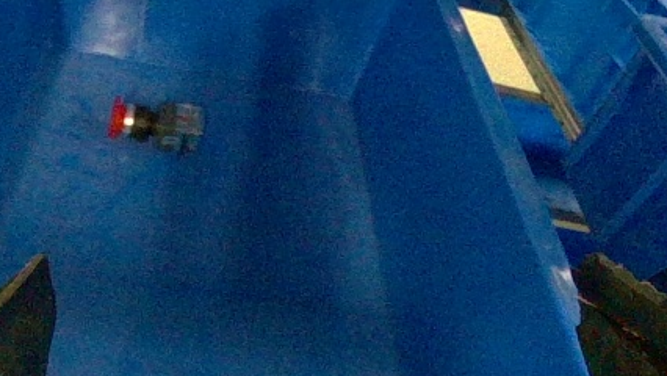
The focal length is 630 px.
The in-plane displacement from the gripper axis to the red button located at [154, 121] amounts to 0.09 metres left and 0.18 metres down.
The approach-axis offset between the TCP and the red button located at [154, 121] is 0.40 metres.
